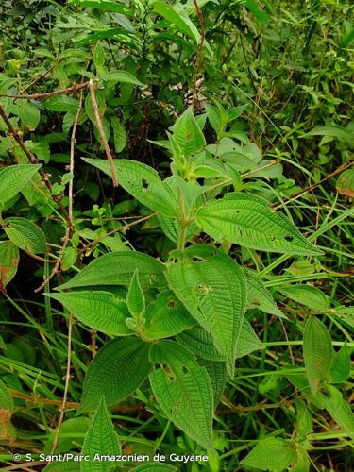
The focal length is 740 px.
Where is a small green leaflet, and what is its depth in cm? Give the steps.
Position in the image: (213, 298)
Endpoints: (186, 257), (232, 374)
Size in the image = √((232 - 186)² + (374 - 257)²) = 126 px
True size ≈ 9.5 cm
Distance from the camera = focal length × true size / size in the image = 740 × 9.5 / 126 = 55.8 cm
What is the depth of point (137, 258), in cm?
62.6
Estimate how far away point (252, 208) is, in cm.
58.0
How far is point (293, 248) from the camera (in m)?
0.565
